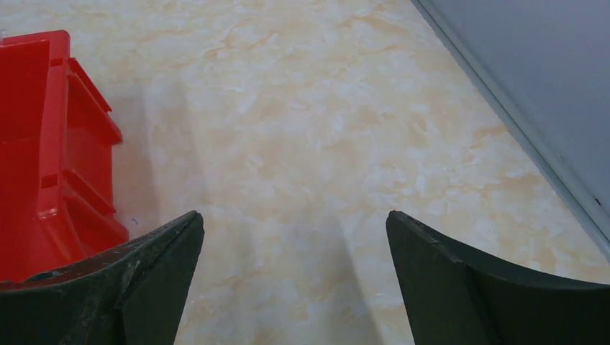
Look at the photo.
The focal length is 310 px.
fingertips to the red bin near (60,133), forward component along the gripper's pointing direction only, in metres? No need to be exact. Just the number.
0.04

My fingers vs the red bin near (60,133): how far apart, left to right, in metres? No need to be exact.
left by 0.12

